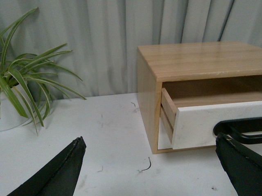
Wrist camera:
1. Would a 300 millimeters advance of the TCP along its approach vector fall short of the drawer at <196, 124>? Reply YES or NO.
NO
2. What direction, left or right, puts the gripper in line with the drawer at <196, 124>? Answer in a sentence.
The drawer at <196, 124> lies to the gripper's right.
